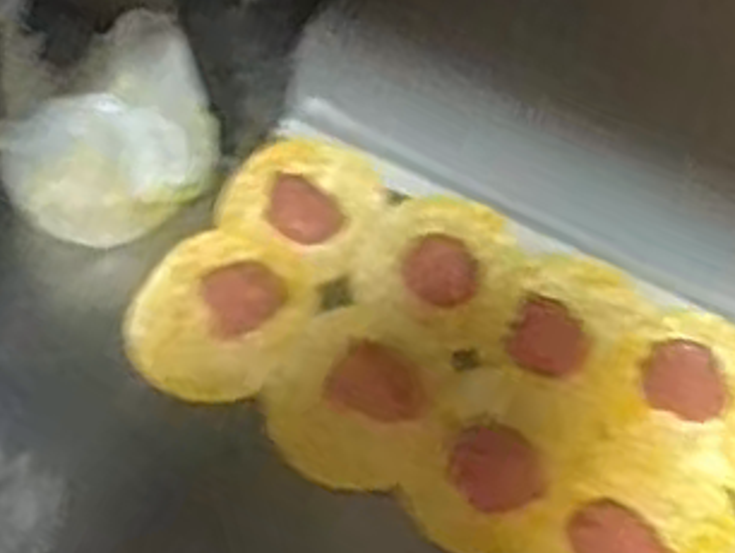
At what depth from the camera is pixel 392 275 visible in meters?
0.634

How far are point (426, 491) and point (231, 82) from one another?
19.9cm

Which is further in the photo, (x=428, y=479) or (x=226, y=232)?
(x=226, y=232)

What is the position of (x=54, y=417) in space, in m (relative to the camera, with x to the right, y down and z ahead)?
(-0.132, 0.059, 0.581)

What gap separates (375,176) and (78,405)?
0.589ft

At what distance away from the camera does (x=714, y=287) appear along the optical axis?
838 mm

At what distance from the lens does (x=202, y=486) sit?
0.578 m

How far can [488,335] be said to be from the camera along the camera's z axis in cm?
61.6

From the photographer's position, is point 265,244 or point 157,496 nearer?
point 157,496

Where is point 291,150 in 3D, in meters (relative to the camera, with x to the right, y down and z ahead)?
(-0.037, -0.061, 0.669)

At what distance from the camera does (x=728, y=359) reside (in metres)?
0.620

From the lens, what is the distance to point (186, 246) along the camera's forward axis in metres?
0.636

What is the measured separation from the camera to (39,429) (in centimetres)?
57.8

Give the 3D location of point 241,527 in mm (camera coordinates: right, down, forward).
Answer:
(-52, 103, 571)

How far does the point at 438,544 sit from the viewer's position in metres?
0.570

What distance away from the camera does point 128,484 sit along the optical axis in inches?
22.69

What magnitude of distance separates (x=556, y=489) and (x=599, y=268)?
11.4 centimetres

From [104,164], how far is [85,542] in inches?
6.34

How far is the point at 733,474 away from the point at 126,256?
0.921 ft
